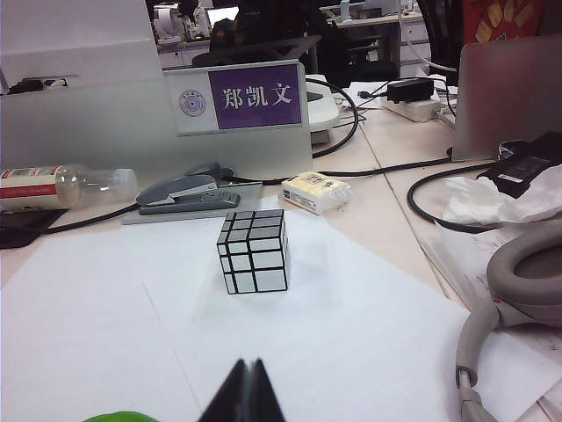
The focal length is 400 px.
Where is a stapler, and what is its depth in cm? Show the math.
Location: (194, 191)
Edge pixels: (186, 173), (189, 211)
Apparent span = sqrt((189 - 186)^2 + (211 - 173)^2) = 38 px
Physical span: about 5.1 cm
Depth = focal length * physical span / apparent span = 400 * 5.1 / 38 = 53.7 cm
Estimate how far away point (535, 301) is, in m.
0.273
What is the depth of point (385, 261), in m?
0.397
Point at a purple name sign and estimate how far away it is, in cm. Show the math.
Location: (252, 97)
Edge pixels: (213, 100), (298, 93)
Apparent span = sqrt((298 - 213)^2 + (100 - 93)^2) = 85 px
Physical span: about 11.8 cm
Depth = focal length * physical span / apparent span = 400 * 11.8 / 85 = 55.5 cm
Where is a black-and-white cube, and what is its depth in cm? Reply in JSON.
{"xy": [252, 239], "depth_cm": 35.1}
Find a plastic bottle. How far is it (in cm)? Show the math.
Location: (71, 185)
Edge pixels: (66, 164), (69, 207)
Apparent span = sqrt((69 - 66)^2 + (207 - 164)^2) = 43 px
Physical span: about 6.2 cm
Depth = focal length * physical span / apparent span = 400 * 6.2 / 43 = 57.7 cm
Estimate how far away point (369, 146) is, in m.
0.703
